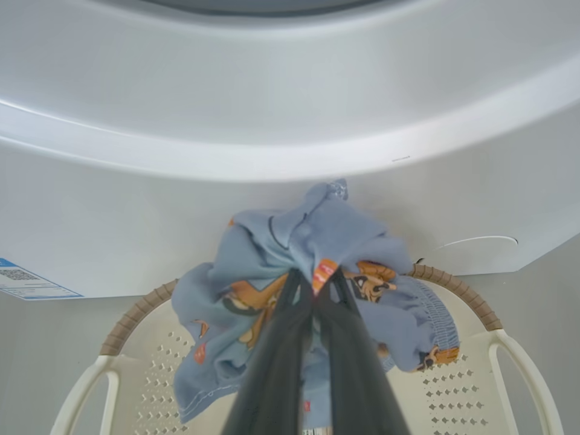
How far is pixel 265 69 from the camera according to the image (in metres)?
0.136

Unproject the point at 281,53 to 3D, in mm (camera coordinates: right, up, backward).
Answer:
(-4, 72, -130)

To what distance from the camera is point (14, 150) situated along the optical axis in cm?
15.2

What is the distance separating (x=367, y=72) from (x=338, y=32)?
0.025 m

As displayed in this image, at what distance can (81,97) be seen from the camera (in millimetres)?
143

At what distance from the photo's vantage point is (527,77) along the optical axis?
134mm

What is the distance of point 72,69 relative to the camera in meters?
0.132

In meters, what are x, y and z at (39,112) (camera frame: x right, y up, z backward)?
(-0.117, 0.049, -0.147)

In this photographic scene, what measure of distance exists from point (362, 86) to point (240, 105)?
0.062 m

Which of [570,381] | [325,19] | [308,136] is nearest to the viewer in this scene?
[325,19]

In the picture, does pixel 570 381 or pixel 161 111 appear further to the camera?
pixel 570 381

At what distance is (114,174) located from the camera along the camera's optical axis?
0.170 m

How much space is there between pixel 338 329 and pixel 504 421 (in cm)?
21.7

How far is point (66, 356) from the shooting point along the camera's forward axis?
0.359m

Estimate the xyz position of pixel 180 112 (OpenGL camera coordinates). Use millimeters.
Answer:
(-54, 52, -154)

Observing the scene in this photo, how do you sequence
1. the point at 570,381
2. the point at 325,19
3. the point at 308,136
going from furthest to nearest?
1. the point at 570,381
2. the point at 308,136
3. the point at 325,19

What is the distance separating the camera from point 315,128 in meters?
0.166

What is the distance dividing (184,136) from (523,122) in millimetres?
181

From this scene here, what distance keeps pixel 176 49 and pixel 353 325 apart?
128 millimetres

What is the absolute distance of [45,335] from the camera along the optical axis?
0.366 metres

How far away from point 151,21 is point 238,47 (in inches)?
1.31

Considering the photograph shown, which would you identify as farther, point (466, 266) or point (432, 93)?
point (466, 266)
